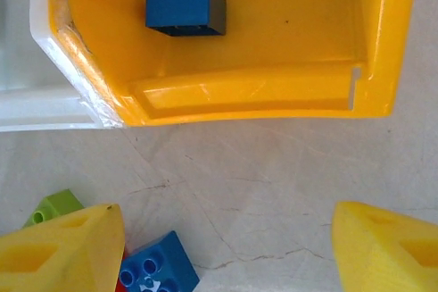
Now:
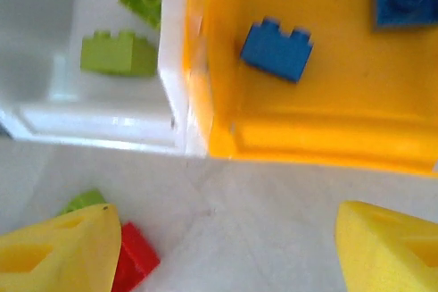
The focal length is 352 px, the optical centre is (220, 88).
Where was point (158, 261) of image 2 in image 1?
hidden
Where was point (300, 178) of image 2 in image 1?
[247, 134]
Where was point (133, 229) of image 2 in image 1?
hidden
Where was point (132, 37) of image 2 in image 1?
hidden
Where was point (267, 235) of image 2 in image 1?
[222, 199]
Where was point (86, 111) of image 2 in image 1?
[14, 94]
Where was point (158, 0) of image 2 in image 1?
out of view
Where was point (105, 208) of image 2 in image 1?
on the gripper
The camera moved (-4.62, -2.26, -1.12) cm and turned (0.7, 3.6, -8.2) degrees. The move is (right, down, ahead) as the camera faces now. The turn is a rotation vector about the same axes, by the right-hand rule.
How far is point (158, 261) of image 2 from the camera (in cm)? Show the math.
In image 1: hidden, so can't triangulate
Depth by eye: about 20.9 cm
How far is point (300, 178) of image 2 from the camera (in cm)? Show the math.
In image 1: (247, 134)
Lens distortion: small
Corrected for the turn = (247, 134) rotated by (-0.7, -3.6, 8.2) degrees = (218, 140)
Shift in x = 218 - 300 = -82 px
Pixels from centre = 218 - 220 = -2 px
Depth = (focal length * move right - pixels from centre * move ahead) / shift = (352 * (-4.62) - (-2) * (-1.12)) / (-82) = (-1626.24 - 2.24) / (-82) = -1628.48 / (-82) = 19.9 cm
